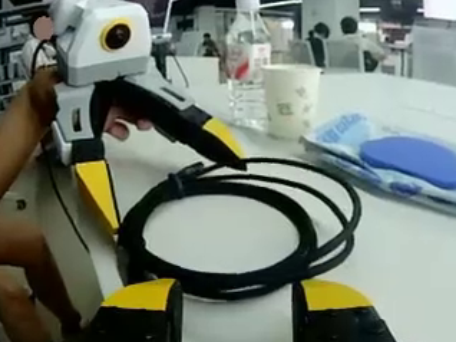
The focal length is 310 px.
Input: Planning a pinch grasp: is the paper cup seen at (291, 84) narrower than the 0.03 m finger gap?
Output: no
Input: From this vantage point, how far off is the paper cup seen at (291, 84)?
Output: About 32.9 cm.
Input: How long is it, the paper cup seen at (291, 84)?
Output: 8.6 cm, roughly.
